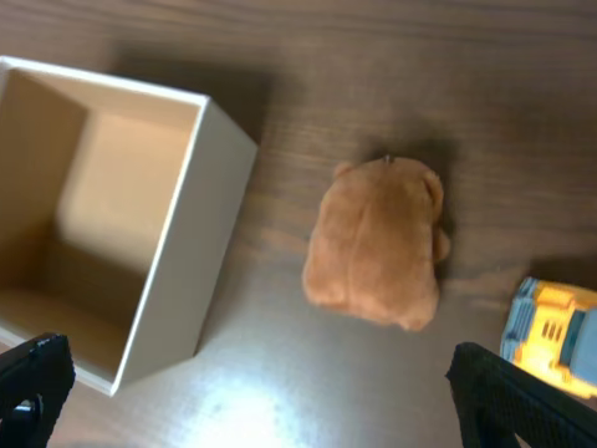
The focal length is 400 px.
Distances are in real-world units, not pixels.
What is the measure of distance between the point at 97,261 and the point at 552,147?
14.55 inches

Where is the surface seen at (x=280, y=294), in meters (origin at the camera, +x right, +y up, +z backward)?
(-0.015, -0.055, -0.316)

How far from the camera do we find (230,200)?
0.307 meters

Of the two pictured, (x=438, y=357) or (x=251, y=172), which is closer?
(x=438, y=357)

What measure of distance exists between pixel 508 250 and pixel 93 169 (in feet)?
1.142

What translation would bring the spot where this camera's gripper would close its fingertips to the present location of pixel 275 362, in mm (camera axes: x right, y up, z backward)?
(-8, -72, -216)

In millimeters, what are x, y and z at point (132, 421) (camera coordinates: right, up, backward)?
(-140, -167, -327)

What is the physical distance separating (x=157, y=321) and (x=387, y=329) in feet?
0.529

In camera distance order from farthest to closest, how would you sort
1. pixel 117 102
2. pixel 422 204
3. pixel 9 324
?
1. pixel 117 102
2. pixel 9 324
3. pixel 422 204

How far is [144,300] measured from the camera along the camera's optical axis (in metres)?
0.225

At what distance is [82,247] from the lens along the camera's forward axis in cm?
35.4

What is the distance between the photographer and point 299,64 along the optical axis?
13.21 inches

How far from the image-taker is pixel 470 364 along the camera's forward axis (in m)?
0.092

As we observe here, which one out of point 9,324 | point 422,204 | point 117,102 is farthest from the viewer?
point 117,102

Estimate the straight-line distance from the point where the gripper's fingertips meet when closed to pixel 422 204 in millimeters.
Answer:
166

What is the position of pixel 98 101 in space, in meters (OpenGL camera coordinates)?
(-0.166, 0.102, -0.319)

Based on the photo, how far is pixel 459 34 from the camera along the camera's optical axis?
12.34 inches

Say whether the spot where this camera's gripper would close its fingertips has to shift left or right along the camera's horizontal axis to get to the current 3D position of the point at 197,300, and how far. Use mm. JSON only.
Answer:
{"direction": "left", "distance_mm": 67}

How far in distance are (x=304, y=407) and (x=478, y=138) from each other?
0.234m

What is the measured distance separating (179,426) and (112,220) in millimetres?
185

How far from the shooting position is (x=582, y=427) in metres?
0.065

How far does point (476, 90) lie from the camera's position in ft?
1.005

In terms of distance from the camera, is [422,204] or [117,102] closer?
[422,204]

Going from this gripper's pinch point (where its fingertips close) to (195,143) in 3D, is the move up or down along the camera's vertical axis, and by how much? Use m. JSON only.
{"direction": "up", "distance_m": 0.082}

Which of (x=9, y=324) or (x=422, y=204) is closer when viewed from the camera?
(x=422, y=204)

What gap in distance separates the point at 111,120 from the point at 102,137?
18 mm

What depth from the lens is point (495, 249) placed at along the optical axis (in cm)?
29.1
